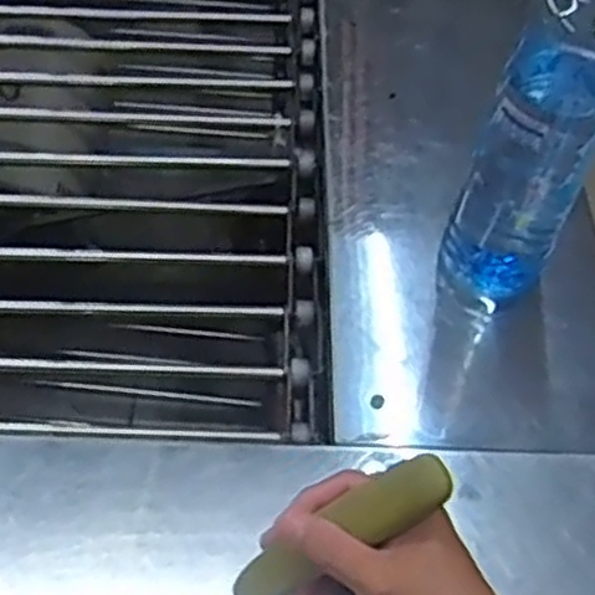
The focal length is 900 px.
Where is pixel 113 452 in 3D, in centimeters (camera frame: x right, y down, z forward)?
(-12.7, 10.7, 61.3)

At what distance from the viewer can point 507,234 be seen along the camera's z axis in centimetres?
70.4

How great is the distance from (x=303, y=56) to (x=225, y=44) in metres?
0.103

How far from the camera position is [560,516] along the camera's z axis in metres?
0.608

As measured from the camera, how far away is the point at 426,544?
50.4 cm

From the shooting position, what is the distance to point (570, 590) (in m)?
0.578

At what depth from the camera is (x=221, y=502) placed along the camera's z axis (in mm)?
591

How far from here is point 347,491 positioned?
0.516 meters

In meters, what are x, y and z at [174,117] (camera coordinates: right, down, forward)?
(-0.130, -0.187, 0.947)

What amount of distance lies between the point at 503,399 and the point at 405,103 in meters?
1.156

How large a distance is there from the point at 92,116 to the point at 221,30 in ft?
0.611

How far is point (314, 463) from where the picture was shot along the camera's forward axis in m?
0.621

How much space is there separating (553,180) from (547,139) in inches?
1.46

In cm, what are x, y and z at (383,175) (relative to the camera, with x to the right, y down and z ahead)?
(7.4, -10.6, 80.9)

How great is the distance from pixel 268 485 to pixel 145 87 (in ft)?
1.752

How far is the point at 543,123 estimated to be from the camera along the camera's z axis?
60.0 centimetres

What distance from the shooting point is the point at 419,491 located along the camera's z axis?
495mm
